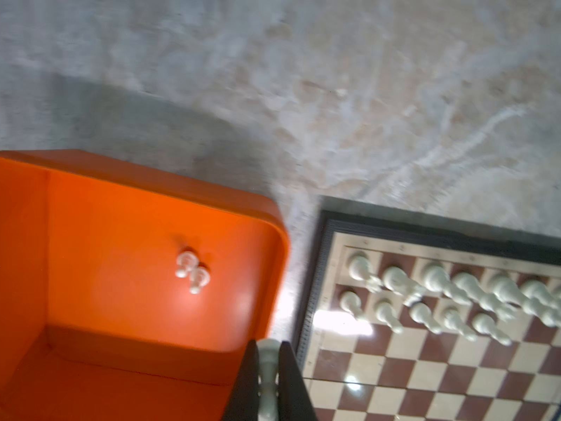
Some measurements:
Which is nearer to the camera, would you say: the point at column 516, row 122 or the white pawn at column 268, row 367?
The white pawn at column 268, row 367
Which is nearer to the camera, would you say: the point at column 242, row 324 or the point at column 74, row 27?
The point at column 74, row 27
Which is nearer to the camera, would you say: the point at column 113, row 82 or the point at column 413, row 151?
The point at column 113, row 82
